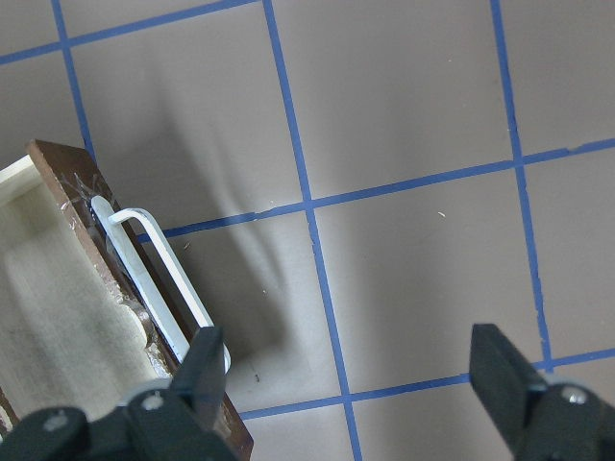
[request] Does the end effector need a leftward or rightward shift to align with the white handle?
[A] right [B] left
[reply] [B]
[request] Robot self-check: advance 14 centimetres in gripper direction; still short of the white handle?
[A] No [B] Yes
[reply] [B]
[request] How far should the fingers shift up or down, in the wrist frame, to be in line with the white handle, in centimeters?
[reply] Up: 0.1 centimetres.
